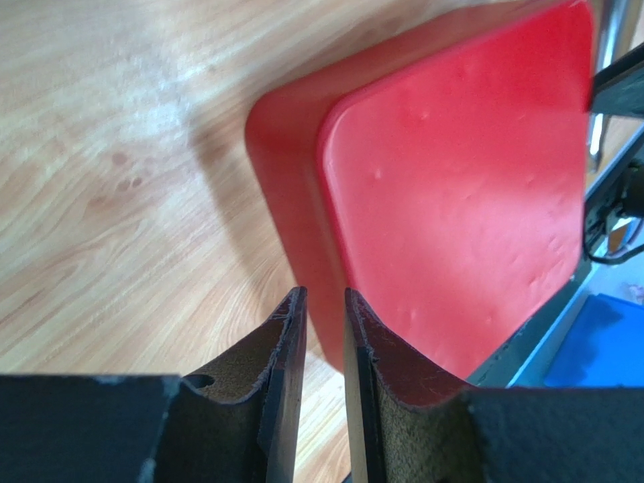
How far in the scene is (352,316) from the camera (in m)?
0.111

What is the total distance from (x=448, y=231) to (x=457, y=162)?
0.033 m

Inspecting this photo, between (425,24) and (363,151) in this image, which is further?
(425,24)

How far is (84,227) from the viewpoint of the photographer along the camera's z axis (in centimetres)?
16.9

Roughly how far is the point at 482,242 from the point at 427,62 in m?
0.100

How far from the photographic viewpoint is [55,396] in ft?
0.106

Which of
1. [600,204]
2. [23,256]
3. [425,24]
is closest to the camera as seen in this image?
[23,256]

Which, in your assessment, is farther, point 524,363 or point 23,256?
point 524,363

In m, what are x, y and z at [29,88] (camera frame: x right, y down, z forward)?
(-0.099, -0.052, 0.147)

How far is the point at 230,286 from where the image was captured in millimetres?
217

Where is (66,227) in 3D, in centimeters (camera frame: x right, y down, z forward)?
(-9.7, -0.5, 16.5)

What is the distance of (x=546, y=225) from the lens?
0.859 ft

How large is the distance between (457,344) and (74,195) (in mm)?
201

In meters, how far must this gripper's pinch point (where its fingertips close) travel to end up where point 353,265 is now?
0.036

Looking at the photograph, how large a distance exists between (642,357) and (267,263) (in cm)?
46.1

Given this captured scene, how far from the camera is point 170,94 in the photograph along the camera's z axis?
176mm

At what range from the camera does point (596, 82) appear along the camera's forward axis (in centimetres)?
24.8

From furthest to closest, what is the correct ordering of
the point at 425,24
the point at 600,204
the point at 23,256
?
the point at 600,204 > the point at 425,24 > the point at 23,256

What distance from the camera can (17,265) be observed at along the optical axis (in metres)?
0.159

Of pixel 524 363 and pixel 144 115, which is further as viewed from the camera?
pixel 524 363

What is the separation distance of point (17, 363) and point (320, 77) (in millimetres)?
172

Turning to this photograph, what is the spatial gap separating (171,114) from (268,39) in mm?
56

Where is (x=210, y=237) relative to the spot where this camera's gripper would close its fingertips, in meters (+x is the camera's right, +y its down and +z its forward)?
(-0.053, -0.022, 0.054)

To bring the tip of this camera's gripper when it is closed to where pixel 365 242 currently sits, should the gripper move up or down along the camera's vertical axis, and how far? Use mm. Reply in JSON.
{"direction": "up", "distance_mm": 20}

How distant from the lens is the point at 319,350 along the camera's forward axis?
27.0cm

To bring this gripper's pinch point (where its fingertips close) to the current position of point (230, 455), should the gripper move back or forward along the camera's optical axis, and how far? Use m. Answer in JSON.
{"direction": "back", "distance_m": 0.102}

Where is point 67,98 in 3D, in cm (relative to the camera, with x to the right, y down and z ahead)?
(-9.0, -5.1, 15.5)
